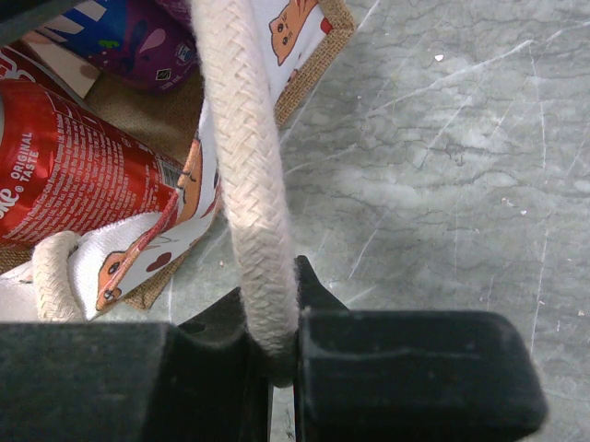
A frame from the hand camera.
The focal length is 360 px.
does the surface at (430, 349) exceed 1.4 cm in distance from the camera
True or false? True.
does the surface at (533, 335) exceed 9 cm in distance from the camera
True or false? True.
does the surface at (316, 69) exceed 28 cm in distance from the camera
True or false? False.
